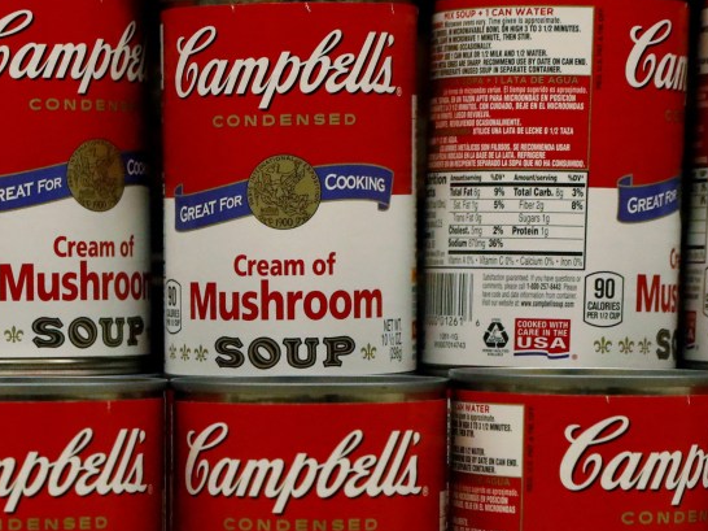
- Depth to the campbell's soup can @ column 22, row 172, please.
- 59.0 cm.
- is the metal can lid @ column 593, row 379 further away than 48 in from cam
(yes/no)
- no
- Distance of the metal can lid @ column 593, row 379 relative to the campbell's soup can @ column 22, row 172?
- Roughly 15.7 cm in a straight line.
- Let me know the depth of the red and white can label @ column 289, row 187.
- Maybe 58.0 cm.
